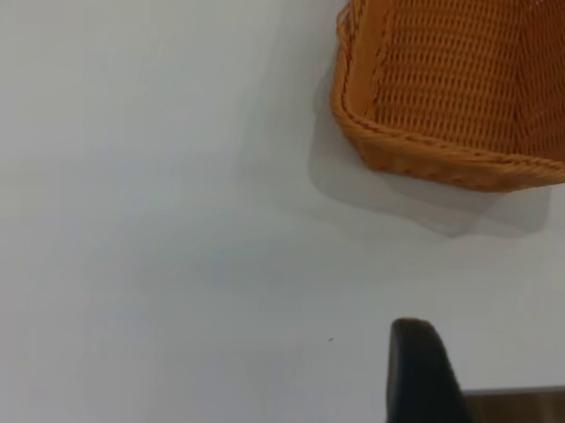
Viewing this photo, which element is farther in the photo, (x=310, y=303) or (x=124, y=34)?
(x=124, y=34)

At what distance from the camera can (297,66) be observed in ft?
1.969

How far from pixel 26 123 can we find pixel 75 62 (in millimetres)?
75

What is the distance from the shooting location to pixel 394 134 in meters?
0.458

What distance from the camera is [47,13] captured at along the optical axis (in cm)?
62.4

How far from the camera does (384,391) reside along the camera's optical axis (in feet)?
1.533

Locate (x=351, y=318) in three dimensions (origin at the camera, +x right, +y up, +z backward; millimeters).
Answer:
(53, -83, -491)

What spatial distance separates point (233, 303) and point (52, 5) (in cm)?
35.1

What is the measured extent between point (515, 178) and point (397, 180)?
10.5cm

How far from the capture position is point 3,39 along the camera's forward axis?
608 millimetres

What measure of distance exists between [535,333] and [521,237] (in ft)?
0.265

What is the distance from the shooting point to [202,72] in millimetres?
595

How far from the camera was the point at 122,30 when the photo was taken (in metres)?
0.615

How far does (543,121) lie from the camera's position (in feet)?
1.714

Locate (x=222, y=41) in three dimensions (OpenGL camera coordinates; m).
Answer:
(-0.056, 0.162, -0.612)

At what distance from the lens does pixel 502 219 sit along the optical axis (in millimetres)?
532

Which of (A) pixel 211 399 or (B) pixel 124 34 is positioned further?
(B) pixel 124 34

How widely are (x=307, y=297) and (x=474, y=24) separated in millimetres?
311

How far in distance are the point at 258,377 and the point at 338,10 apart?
1.196 ft

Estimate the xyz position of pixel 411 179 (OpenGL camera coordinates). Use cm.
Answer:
(11.0, 2.7, -54.7)
